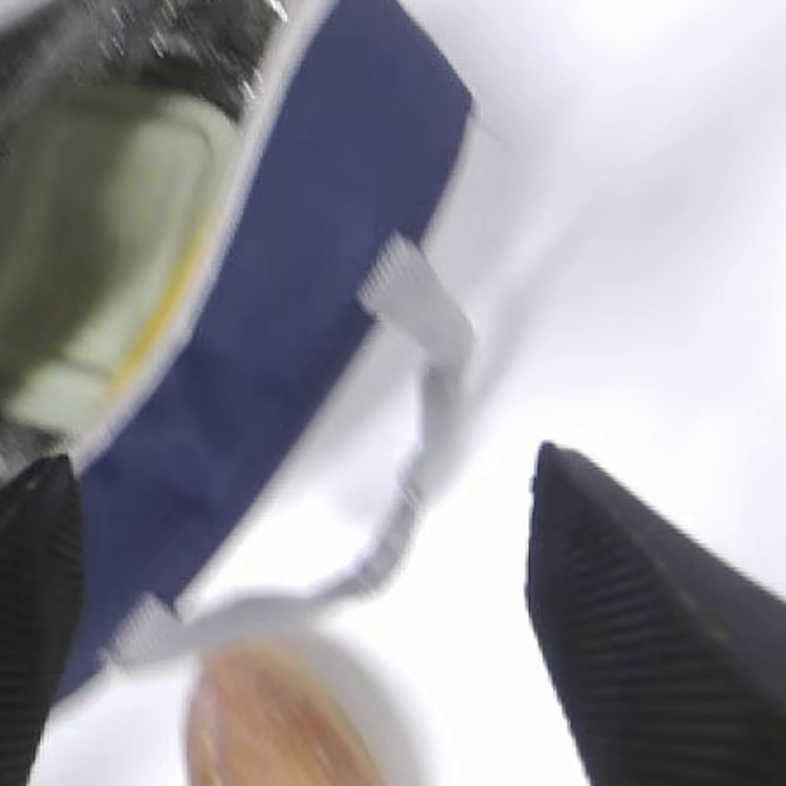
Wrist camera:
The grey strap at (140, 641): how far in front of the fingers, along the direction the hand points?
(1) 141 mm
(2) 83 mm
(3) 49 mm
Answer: 3
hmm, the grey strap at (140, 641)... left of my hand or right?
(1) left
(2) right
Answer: 1
